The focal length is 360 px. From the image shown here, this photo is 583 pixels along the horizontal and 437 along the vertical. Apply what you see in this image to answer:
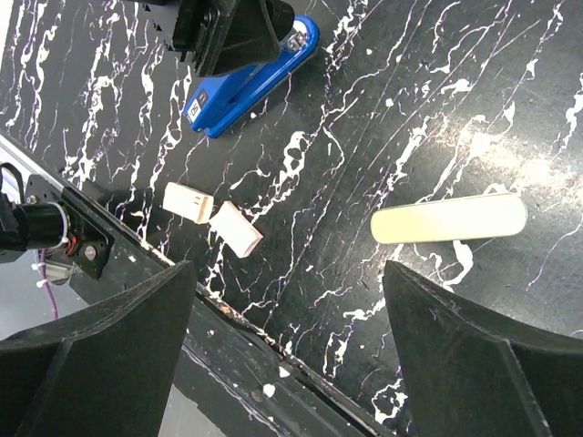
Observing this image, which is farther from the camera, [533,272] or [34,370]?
[533,272]

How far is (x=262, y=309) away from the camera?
374 millimetres

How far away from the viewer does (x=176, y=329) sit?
0.12 meters

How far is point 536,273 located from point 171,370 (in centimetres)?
26.6

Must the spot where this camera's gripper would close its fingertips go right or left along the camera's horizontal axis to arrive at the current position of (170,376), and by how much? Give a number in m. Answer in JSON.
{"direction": "left", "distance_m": 0.040}

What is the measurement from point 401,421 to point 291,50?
34.8 centimetres

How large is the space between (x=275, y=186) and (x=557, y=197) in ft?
0.76

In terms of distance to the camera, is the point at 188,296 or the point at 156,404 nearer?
the point at 156,404

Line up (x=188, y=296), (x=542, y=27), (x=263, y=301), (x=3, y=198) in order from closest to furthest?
(x=188, y=296) < (x=542, y=27) < (x=263, y=301) < (x=3, y=198)

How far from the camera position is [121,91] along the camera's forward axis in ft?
1.46

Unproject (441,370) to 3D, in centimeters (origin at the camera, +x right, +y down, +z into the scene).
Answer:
(3.9, 3.9, 9.3)

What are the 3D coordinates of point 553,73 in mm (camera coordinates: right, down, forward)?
(186, -106, 252)

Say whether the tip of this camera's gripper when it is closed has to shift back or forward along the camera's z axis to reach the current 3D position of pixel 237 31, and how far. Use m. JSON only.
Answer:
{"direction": "forward", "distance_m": 0.094}

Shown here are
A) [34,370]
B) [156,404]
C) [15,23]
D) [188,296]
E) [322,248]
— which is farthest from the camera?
[15,23]

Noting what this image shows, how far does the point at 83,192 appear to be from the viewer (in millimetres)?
493

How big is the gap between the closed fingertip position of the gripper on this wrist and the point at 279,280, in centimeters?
21.8

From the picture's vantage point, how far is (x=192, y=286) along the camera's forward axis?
14.5 cm

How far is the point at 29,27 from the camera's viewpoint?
522mm

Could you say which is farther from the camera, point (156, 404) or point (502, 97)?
point (502, 97)

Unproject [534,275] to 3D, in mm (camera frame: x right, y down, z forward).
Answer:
(181, 40, 265)

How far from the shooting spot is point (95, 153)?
18.76 inches

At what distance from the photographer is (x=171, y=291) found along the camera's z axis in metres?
0.12

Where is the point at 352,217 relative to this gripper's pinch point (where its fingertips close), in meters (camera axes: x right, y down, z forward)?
(0.056, -0.024, 0.176)

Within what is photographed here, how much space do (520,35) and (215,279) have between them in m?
0.35

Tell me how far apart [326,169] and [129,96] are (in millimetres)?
278

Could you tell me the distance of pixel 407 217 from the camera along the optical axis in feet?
0.86

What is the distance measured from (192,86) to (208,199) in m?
0.13
